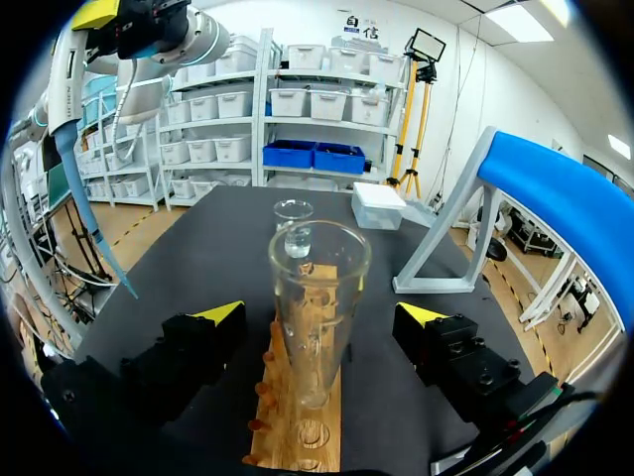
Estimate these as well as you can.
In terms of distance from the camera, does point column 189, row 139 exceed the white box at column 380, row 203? yes
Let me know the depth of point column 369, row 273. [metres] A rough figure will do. 0.3 m
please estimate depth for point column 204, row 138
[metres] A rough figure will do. 2.0 m
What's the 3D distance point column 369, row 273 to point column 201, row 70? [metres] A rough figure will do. 2.1 m
